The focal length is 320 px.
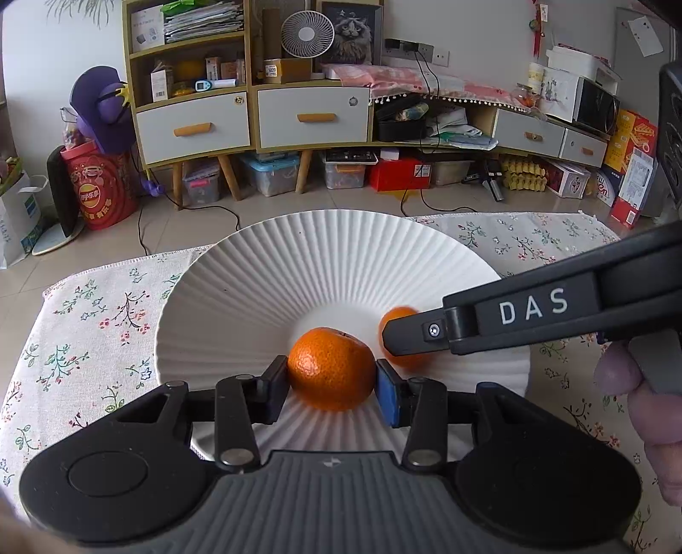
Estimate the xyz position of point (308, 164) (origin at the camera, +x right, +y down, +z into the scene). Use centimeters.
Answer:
(-7.9, -43.7, 102.7)

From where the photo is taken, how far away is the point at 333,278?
0.225 metres

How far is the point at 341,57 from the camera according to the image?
957 mm

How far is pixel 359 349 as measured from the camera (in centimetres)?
13.6

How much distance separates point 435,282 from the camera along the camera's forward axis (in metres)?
0.209

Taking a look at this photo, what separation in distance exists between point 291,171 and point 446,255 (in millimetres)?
946

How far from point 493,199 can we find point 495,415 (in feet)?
4.271

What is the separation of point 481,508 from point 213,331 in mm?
160

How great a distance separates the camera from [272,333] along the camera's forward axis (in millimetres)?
192

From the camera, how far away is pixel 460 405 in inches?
3.55

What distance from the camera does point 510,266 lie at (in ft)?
0.894

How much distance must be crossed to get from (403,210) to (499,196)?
0.456 meters

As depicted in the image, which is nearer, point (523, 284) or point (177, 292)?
point (523, 284)

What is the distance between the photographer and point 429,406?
8.3cm

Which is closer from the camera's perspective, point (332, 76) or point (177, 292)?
point (177, 292)

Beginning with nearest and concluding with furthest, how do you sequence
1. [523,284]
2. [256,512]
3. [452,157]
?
[256,512]
[523,284]
[452,157]

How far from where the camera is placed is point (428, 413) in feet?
0.261

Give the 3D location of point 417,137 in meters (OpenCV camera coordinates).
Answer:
(0.301, -0.544, 0.994)

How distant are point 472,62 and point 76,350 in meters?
1.607

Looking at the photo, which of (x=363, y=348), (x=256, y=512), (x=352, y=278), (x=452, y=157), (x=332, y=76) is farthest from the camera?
(x=452, y=157)

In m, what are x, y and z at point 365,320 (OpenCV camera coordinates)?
(0.022, 0.019, 0.207)

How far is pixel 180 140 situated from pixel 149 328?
0.861m
